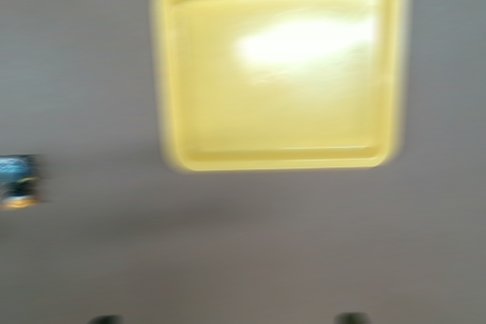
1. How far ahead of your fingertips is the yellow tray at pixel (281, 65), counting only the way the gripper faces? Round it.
0.40 metres forward.
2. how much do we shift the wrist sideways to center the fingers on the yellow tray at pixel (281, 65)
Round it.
Looks like 0.05 metres right.
